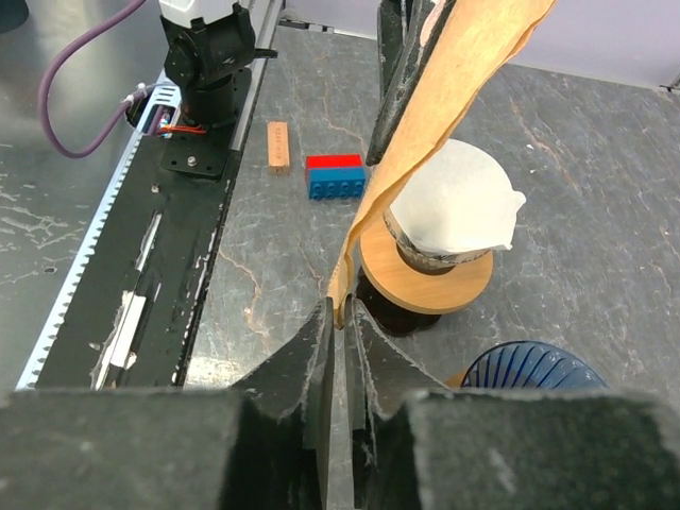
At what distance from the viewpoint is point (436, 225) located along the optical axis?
388 mm

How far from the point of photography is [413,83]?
5.61 inches

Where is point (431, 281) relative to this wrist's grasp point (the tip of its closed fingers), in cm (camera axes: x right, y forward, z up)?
(7.7, 23.6, -0.5)

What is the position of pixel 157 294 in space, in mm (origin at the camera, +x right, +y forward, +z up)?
(-178, 450, -39)

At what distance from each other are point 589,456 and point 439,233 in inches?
14.25

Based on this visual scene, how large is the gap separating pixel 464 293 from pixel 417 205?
84 mm

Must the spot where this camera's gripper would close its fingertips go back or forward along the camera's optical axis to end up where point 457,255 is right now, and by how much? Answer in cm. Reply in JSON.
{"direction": "forward", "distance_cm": 18.1}

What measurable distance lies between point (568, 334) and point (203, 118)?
479mm

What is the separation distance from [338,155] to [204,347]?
259 millimetres

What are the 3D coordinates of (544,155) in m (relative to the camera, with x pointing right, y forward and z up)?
(0.283, 0.631, 0.138)

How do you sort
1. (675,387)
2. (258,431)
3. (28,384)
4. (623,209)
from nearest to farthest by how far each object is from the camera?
1. (258,431)
2. (28,384)
3. (675,387)
4. (623,209)

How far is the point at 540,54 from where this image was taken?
2.632 ft

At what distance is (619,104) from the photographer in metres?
0.72

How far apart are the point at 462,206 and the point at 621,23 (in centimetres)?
60.9

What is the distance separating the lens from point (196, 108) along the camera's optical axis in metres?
0.53

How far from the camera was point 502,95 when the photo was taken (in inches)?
27.10

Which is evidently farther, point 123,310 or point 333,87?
point 333,87

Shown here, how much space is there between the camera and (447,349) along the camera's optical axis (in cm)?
46.1

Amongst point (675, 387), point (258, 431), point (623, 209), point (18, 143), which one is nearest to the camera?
point (258, 431)

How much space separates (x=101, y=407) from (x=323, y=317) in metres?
0.09

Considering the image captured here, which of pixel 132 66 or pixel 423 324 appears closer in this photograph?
pixel 423 324

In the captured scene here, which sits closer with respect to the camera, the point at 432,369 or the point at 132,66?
the point at 432,369

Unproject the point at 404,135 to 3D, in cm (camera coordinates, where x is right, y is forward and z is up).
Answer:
(1.6, 11.7, 3.1)

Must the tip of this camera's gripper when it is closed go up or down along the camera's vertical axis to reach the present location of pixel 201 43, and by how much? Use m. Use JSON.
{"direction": "up", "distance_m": 0.221}

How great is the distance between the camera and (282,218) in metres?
0.52

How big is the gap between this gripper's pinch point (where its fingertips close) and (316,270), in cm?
34.0

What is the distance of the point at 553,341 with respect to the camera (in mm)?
480
